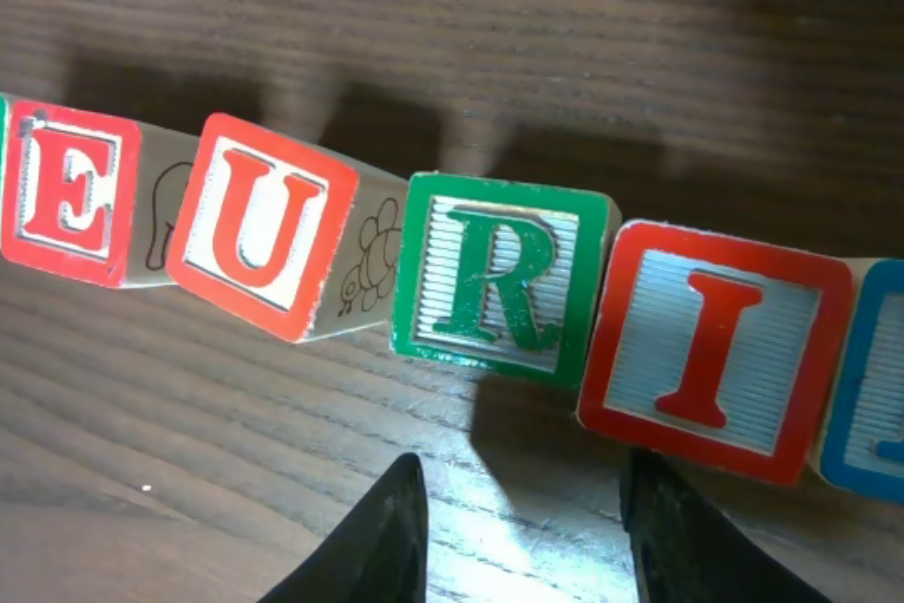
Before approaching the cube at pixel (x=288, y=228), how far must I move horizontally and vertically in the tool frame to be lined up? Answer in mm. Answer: You'd move 35 mm left and 45 mm up.
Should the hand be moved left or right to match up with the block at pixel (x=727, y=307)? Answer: Right, I think.
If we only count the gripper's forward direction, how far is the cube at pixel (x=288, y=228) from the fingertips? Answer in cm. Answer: The cube at pixel (x=288, y=228): 1.1 cm.
